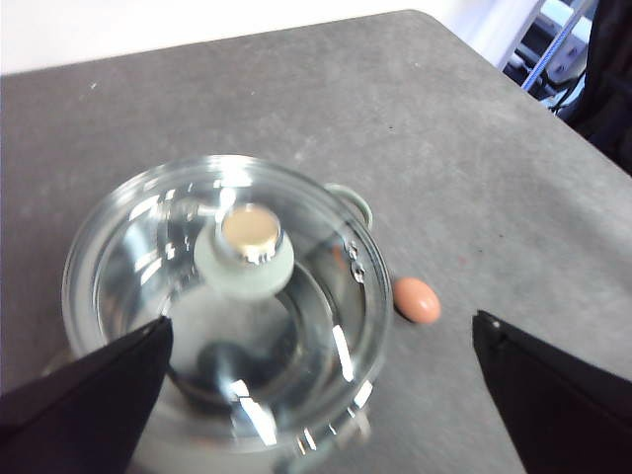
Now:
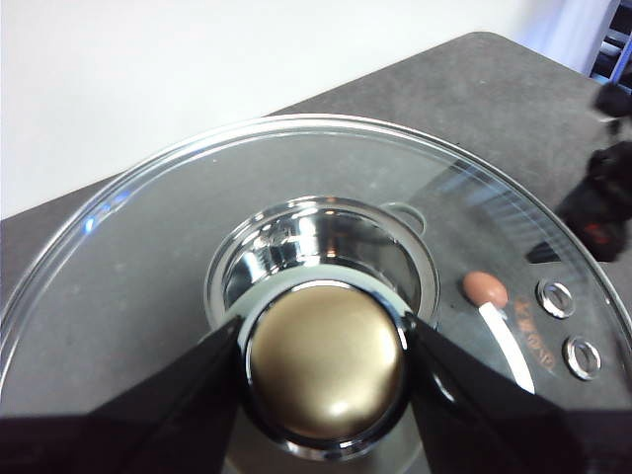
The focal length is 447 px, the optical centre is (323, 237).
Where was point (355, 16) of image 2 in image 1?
out of view
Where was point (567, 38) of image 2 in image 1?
[488, 39]
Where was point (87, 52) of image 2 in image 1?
out of view
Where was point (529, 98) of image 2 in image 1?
[462, 92]
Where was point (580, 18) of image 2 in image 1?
[504, 22]
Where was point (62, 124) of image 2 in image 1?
out of view
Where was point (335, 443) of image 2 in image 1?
moved
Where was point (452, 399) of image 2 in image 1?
on the gripper
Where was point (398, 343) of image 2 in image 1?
moved
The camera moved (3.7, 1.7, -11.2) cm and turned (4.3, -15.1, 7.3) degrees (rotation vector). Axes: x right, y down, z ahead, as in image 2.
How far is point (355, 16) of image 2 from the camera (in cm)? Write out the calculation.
In image 1: out of view, so can't triangulate
Depth ≈ 85.5 cm
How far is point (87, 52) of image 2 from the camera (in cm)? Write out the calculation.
In image 1: out of view, so can't triangulate
Depth ≈ 62.5 cm
